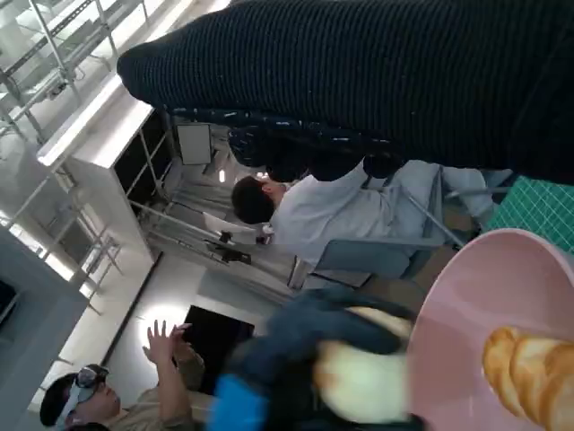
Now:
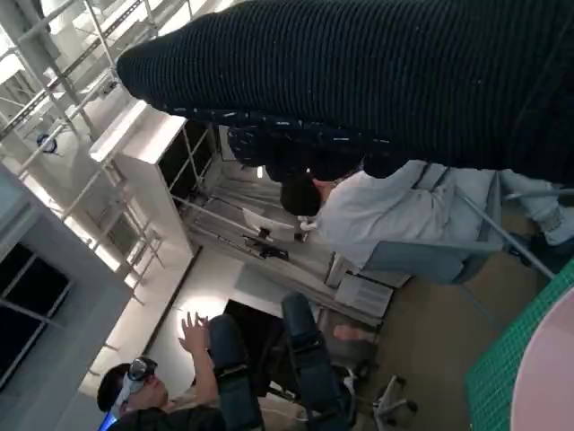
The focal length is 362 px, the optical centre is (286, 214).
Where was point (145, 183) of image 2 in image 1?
[100, 188]
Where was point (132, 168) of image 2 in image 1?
[85, 172]
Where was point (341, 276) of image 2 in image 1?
[303, 277]
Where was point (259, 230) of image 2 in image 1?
[220, 234]
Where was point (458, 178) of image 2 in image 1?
[403, 178]
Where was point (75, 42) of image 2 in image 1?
[20, 40]
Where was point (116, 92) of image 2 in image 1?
[66, 94]
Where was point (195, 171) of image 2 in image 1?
[154, 175]
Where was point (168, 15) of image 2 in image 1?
[121, 16]
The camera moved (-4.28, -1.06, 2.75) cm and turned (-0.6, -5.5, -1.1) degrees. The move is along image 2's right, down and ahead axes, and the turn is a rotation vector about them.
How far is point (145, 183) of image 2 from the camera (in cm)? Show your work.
Match in image 1: (100, 188)
Lens distortion: small
With the camera's turn undone = (100, 188) rotated by (0.6, 5.5, 1.1) degrees = (142, 182)
Disparity in x = 142 - 145 = -3 px, too small to triangulate
Depth ≈ 351.4 cm
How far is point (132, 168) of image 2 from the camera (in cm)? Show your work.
Match in image 1: (85, 172)
Lens distortion: small
With the camera's turn undone = (85, 172) rotated by (0.6, 5.5, 1.1) degrees = (129, 167)
Disparity in x = 129 - 132 = -3 px, too small to triangulate
Depth ≈ 333.0 cm
